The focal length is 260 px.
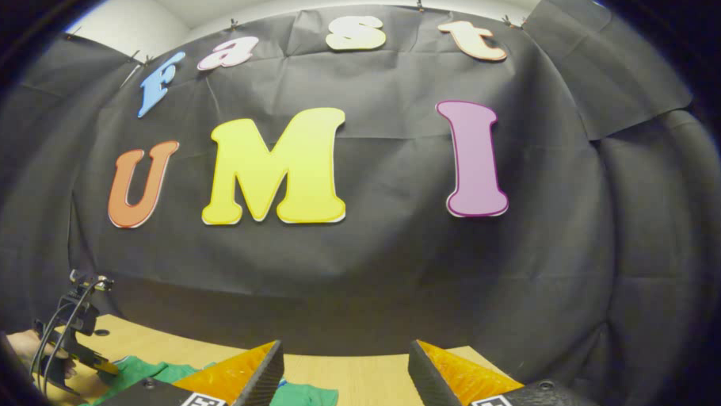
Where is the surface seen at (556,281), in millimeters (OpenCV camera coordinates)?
(483, 193, 451)

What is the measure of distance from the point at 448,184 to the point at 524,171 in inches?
8.86

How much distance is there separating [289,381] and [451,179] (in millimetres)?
575

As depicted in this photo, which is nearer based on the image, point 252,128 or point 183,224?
point 183,224

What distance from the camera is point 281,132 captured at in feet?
1.907

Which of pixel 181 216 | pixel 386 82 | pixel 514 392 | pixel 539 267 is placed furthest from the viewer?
pixel 386 82

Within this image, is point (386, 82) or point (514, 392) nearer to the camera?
point (514, 392)

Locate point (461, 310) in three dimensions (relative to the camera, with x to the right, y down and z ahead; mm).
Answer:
(236, 269, 499)

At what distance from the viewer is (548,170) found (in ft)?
1.701

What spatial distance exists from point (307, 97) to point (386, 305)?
60.9 centimetres

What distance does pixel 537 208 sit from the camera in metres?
0.507

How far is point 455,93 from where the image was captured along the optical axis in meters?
0.593

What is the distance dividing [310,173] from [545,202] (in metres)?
0.568

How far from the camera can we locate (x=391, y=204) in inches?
20.25

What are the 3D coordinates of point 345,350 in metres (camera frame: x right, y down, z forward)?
(-0.031, 0.380, 0.492)

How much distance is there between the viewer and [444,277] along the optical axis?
1.630ft

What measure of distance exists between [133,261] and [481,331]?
3.140 feet

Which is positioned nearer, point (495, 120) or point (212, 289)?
point (212, 289)

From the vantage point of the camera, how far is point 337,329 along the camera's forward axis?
0.489m

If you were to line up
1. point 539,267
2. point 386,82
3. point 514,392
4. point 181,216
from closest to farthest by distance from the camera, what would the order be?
1. point 514,392
2. point 539,267
3. point 181,216
4. point 386,82

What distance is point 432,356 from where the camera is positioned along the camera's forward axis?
0.358 feet

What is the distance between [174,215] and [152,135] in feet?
1.241

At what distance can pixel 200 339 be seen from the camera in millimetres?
468
